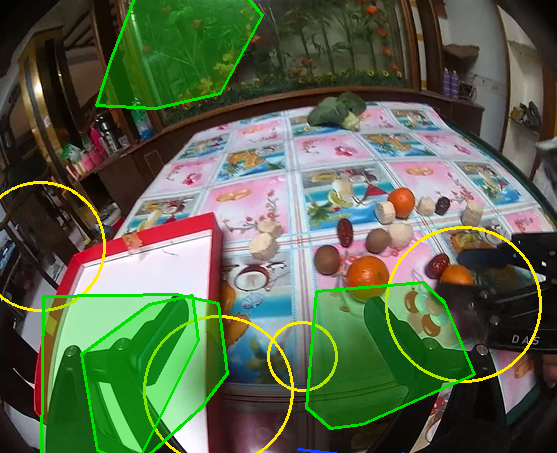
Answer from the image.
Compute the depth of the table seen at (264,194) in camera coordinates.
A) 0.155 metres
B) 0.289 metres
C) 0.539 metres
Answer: B) 0.289 metres
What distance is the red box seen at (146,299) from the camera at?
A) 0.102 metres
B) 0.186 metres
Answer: B) 0.186 metres
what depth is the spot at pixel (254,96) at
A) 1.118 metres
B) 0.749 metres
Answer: A) 1.118 metres
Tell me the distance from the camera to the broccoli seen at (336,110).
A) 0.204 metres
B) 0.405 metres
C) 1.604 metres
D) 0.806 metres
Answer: B) 0.405 metres
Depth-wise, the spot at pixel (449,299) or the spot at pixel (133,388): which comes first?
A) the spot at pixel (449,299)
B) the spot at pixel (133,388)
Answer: B) the spot at pixel (133,388)
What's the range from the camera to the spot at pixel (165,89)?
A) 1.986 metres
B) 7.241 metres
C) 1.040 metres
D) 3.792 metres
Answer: C) 1.040 metres
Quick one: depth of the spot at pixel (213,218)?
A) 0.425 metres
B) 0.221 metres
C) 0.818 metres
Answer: B) 0.221 metres
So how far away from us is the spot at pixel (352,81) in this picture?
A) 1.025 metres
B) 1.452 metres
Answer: A) 1.025 metres
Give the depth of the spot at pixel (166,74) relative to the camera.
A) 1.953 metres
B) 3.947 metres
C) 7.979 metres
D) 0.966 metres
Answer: D) 0.966 metres
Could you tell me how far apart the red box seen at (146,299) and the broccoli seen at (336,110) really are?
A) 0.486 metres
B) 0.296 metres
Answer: A) 0.486 metres
